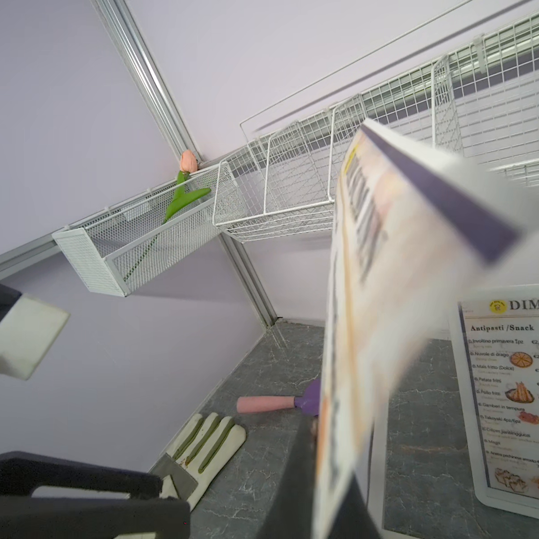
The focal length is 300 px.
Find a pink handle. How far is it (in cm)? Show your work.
Location: (250, 405)
Endpoints: (236, 405), (294, 403)
Apparent size = √((294 − 236)² + (405 − 403)²) = 58 px
Real size ≈ 10.2 cm
Distance from the camera = focal length × real size ÷ apparent size = 300 × 10.2 ÷ 58 = 52.8 cm
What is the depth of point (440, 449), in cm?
37.8
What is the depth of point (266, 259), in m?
0.728
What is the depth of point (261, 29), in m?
0.472
